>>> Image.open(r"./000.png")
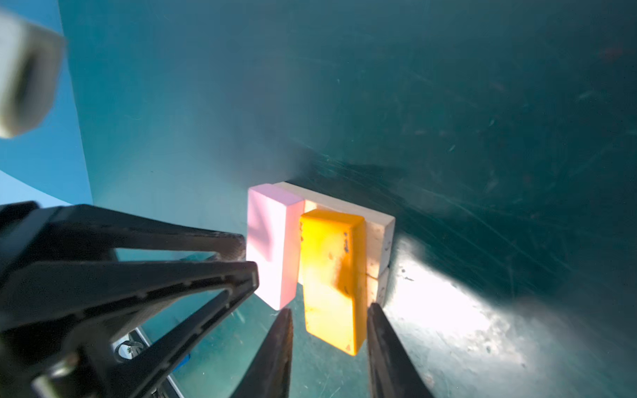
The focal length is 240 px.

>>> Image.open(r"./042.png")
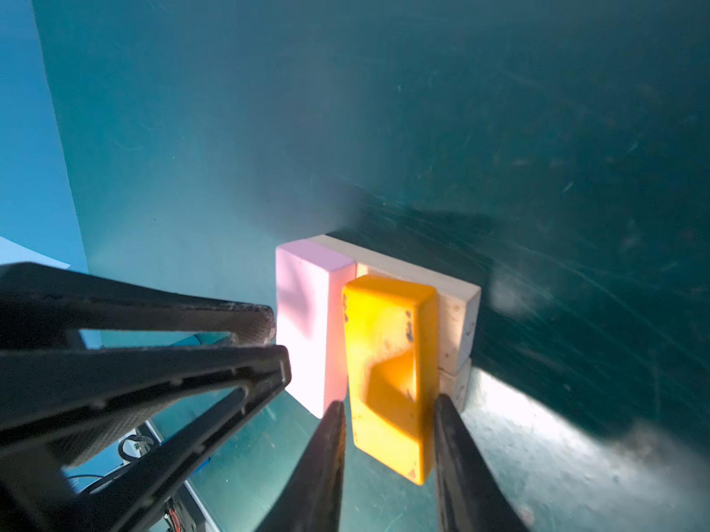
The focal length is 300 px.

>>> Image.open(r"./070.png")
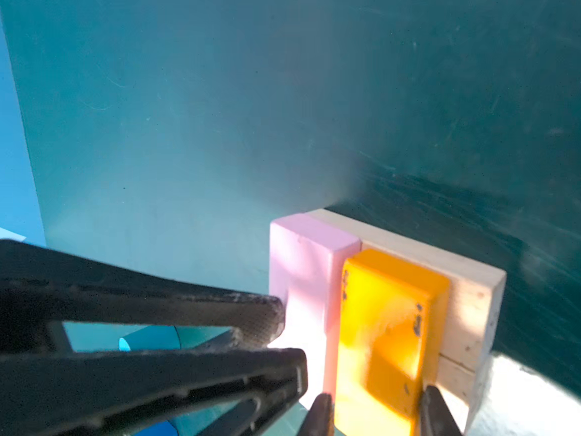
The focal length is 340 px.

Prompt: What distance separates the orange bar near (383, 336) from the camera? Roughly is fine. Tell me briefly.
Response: Close to 9 centimeters.

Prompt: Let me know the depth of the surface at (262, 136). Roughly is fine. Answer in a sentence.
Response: The camera is 16 centimeters from the surface at (262, 136).

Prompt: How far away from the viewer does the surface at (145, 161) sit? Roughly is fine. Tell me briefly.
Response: Estimated at 26 centimeters.

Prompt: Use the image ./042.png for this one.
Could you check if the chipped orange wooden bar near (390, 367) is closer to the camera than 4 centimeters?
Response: No

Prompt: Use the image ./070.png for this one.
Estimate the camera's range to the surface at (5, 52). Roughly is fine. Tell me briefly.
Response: About 52 centimeters from the camera.

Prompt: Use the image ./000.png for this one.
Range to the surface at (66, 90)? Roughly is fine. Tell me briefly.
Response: Maybe 44 centimeters.

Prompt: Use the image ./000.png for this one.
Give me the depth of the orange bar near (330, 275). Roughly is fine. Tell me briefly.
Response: Approximately 10 centimeters.

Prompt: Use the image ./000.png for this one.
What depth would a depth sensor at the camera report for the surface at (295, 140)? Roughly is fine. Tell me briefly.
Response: About 14 centimeters.

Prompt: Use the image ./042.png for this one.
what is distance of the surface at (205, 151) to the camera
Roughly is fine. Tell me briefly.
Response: Around 19 centimeters.

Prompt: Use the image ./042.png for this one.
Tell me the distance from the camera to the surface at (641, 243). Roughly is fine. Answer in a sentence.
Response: The surface at (641, 243) sits about 7 centimeters away.

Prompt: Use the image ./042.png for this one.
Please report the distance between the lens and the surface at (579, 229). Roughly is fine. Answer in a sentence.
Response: It's 7 centimeters away.

